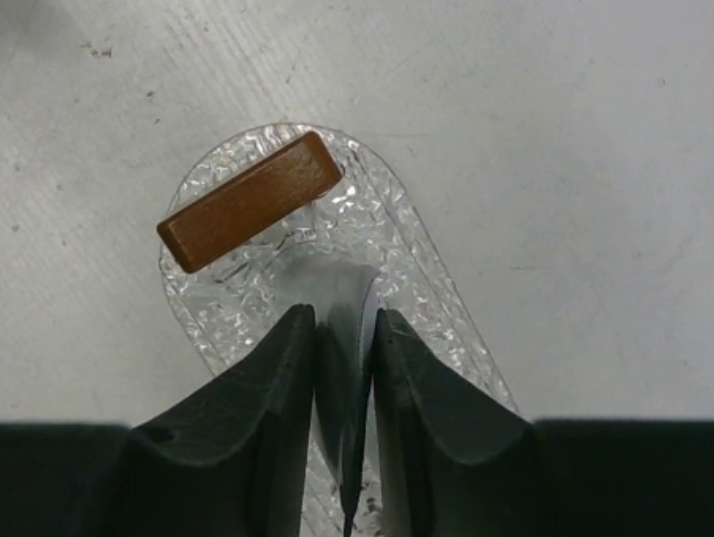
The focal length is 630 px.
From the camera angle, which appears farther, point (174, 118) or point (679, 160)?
point (679, 160)

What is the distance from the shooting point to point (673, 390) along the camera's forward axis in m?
0.334

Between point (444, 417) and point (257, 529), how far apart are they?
30mm

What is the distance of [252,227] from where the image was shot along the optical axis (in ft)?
0.635

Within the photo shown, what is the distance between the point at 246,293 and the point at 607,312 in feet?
0.595

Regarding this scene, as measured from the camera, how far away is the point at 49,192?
25.9 cm

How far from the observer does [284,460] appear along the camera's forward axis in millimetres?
83

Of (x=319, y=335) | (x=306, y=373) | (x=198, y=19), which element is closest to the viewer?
(x=306, y=373)

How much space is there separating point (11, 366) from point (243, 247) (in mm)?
113

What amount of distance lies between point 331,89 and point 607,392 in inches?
8.21

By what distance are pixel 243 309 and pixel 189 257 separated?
0.300 ft

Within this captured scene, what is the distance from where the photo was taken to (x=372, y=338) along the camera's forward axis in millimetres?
126

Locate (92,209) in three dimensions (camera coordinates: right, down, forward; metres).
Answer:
(-0.113, -0.025, 0.264)

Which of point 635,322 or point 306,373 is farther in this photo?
point 635,322

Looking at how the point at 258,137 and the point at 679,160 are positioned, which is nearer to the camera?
the point at 258,137

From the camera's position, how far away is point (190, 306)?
278 mm

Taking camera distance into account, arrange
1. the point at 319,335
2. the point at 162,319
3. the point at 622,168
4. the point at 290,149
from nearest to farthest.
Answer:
the point at 319,335 < the point at 290,149 < the point at 162,319 < the point at 622,168

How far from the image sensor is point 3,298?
264 mm

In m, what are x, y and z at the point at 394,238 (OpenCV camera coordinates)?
(0.018, -0.014, 0.288)

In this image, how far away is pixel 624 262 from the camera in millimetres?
315

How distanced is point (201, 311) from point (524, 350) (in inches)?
6.24

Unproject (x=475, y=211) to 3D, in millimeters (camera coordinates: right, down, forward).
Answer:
(56, -27, 295)

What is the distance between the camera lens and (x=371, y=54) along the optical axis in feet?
0.894
